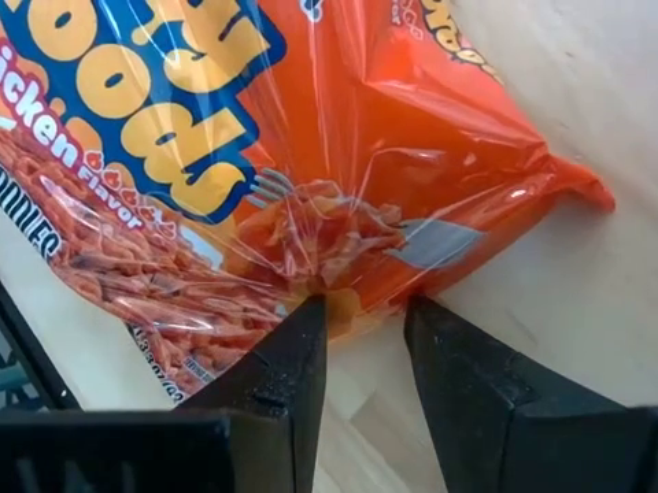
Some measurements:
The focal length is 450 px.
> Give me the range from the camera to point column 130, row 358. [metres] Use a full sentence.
From the viewpoint of this photo, point column 130, row 358 is 0.168 m away.
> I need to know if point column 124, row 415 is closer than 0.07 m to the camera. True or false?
true
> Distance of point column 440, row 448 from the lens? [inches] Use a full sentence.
Seen from the camera, point column 440, row 448 lies at a depth of 3.5 in.
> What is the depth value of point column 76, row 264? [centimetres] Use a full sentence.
Point column 76, row 264 has a depth from the camera of 11.1 cm.
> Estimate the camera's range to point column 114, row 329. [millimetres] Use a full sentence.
Point column 114, row 329 has a depth from the camera of 171 mm.
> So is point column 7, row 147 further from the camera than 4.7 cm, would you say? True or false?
true
